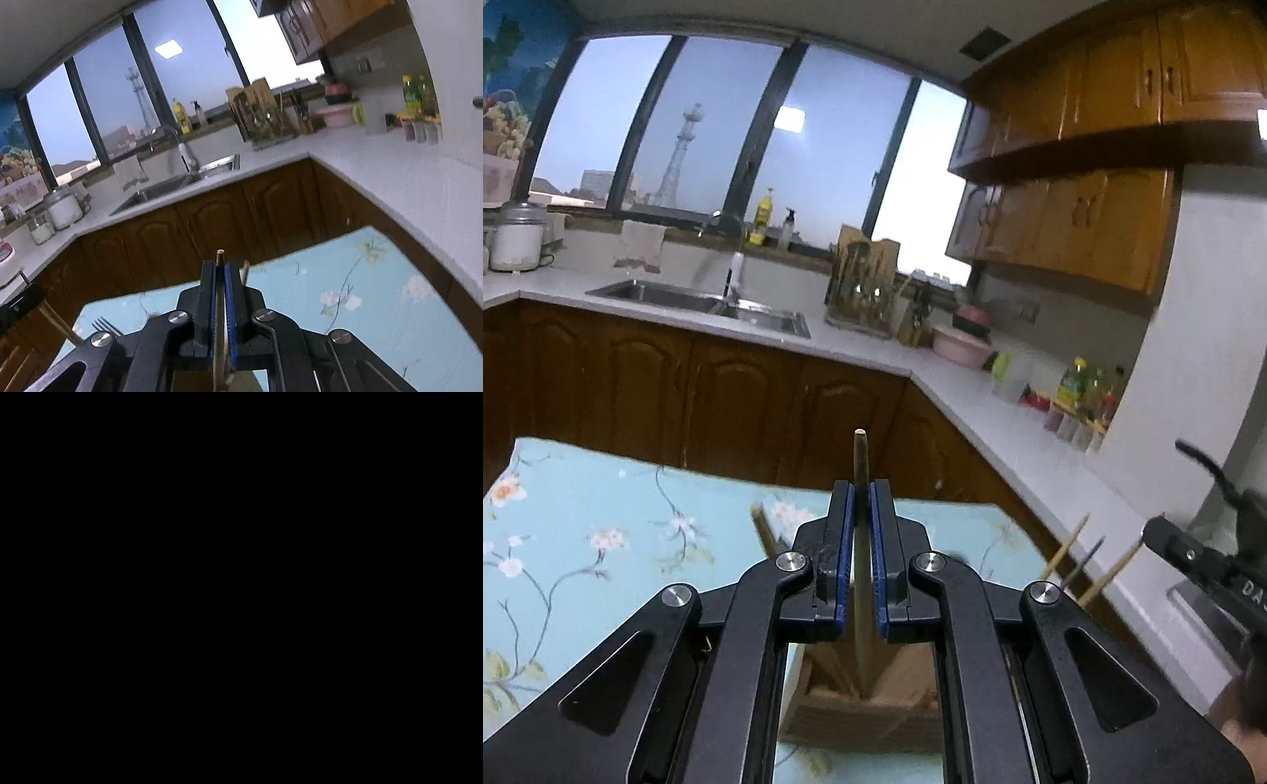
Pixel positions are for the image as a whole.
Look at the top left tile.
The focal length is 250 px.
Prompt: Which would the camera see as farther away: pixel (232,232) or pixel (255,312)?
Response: pixel (232,232)

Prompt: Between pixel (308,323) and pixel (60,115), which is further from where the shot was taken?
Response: pixel (60,115)

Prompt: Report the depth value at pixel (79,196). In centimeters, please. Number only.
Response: 156

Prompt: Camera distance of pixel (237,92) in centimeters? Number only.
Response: 135

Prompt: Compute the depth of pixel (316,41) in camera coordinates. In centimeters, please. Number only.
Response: 102

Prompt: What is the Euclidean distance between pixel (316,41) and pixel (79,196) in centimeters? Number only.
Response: 184

